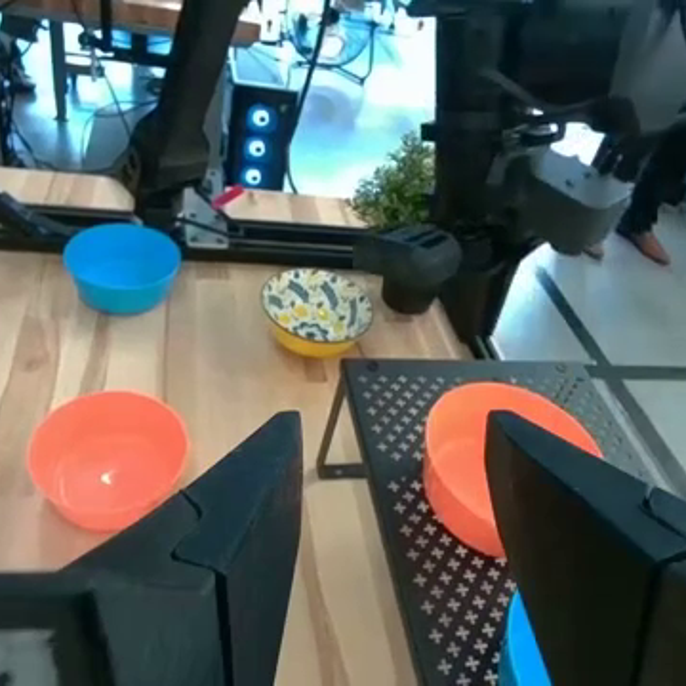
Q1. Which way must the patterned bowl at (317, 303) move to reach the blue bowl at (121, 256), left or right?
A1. Left.

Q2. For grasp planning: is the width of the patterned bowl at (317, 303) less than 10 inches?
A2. Yes.

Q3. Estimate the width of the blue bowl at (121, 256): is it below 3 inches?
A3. No.

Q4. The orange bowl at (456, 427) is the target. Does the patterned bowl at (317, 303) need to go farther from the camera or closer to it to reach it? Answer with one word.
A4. Closer.

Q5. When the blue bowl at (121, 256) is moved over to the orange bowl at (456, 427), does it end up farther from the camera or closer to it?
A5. Closer.

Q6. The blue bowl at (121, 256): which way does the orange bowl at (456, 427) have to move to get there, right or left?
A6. Left.

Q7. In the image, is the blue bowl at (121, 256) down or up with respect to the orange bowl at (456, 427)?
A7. Up.

